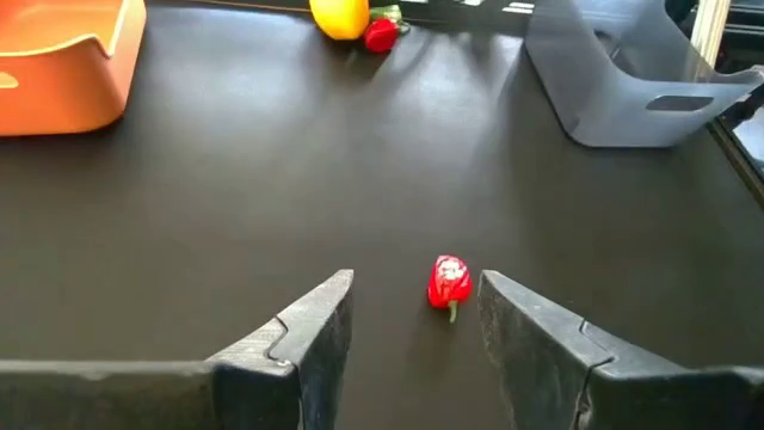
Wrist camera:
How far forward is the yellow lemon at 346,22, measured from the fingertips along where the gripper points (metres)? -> Close to 0.326 m.
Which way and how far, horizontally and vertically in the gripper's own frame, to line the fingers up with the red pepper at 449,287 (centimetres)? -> Aligning the claw with the red pepper at 449,287 in gripper coordinates takes 3.0 cm to the right and 6.9 cm down.
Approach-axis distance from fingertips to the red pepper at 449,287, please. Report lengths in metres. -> I'd say 0.119 m.
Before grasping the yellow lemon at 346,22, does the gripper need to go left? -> Yep.
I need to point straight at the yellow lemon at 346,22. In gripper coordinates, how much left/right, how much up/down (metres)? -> Go 0.050 m to the left and 0.108 m up.
